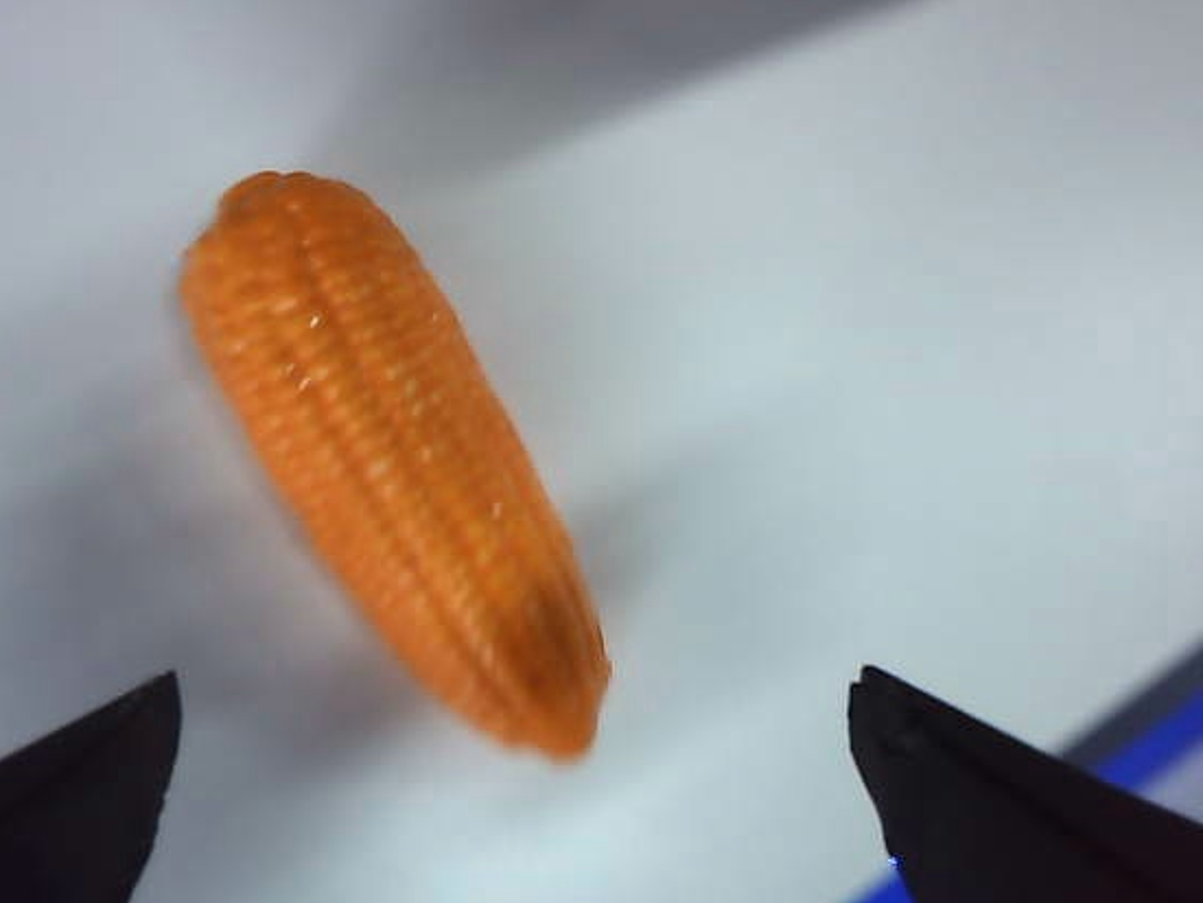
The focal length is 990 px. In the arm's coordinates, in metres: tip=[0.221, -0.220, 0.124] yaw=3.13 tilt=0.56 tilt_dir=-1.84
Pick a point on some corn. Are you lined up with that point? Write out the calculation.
Corn: at (390, 458)
Going straight down, the gripper lands at: (469, 699)
Offset right in the picture ≈ -0.017 m
Offset up in the picture ≈ 0.046 m
Picture right, in the arm's axes = (cos(yaw), sin(yaw)) = (cos(3.13), sin(3.13)) = (-1.000, 0.012)
Picture up, in the arm's axes = (-sin(yaw), cos(yaw)) = (-0.012, -1.000)
Move = offset right × picture right + offset up × picture up = -0.017 × (-1.000, 0.012) + 0.046 × (-0.012, -1.000) = (0.016, -0.046) m
Target = tip + move = (0.221, -0.220) + (0.016, -0.046) = (0.237, -0.266) m
Distance to move = √(0.016² + (-0.046)²) = 0.049 m
Lined up (within 0.02 m)? 0.049 ≥ 0.02, so no
